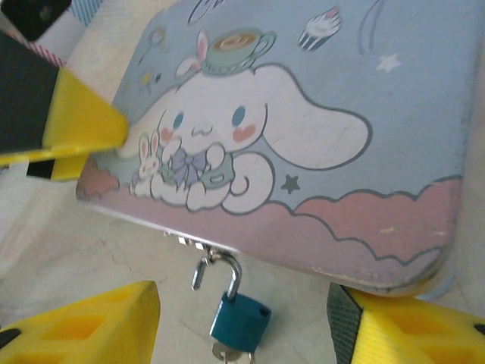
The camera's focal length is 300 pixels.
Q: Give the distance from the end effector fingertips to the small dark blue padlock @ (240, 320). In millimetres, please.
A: 52 millimetres
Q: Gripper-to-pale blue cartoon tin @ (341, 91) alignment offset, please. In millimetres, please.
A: right 28 millimetres, up 58 millimetres
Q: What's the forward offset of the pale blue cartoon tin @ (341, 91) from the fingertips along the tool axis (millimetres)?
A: 20 millimetres
